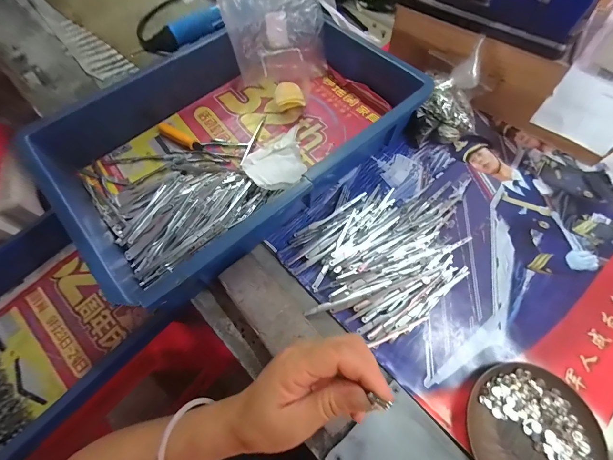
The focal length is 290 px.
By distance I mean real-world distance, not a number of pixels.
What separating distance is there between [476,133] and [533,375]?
0.318 meters

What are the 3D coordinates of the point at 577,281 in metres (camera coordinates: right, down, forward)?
(0.309, 0.058, 0.331)

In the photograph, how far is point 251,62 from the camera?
438mm

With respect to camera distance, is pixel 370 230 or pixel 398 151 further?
pixel 398 151

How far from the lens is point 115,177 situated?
0.403 metres

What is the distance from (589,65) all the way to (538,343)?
326mm

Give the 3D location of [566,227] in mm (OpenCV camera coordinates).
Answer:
(322, -3, 360)

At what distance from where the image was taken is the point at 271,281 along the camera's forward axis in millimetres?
308

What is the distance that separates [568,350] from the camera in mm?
304

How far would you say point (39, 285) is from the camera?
20.51 inches

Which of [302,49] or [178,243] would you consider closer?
[178,243]

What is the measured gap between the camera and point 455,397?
28.8 centimetres

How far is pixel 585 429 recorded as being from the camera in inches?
10.31

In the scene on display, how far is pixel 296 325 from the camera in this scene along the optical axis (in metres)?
0.293

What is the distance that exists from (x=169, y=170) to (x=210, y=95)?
15.0cm

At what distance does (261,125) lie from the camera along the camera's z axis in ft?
1.425

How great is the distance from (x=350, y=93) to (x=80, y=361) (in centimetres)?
60.5

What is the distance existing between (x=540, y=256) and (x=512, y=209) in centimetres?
6.6

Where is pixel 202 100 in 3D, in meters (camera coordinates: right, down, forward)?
(-0.162, -0.203, 0.459)

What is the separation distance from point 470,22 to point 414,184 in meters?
0.211

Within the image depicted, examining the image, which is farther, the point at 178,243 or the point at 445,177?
the point at 445,177
